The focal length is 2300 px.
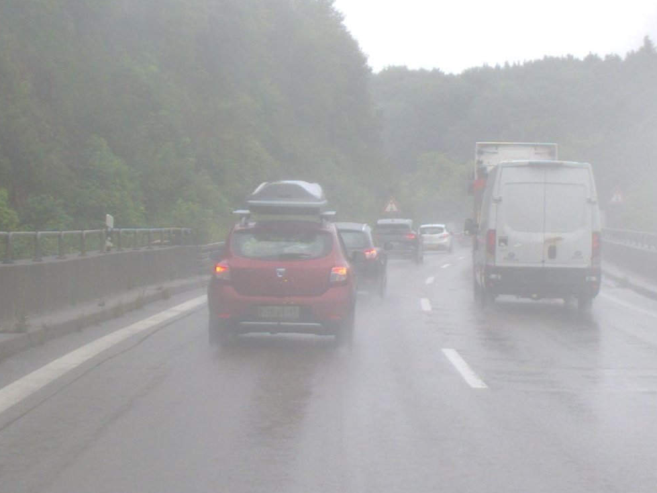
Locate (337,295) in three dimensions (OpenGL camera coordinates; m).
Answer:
(0.11, -0.54, -25.94)

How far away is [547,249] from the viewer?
38.0 meters

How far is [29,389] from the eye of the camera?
19.8 meters

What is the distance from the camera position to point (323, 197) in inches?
1027

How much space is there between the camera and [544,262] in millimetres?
37996

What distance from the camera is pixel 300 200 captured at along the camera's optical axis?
26.1m

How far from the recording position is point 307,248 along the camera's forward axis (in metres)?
26.1

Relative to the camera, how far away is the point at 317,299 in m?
25.8

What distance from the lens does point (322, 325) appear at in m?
26.0

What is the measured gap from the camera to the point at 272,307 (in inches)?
1017
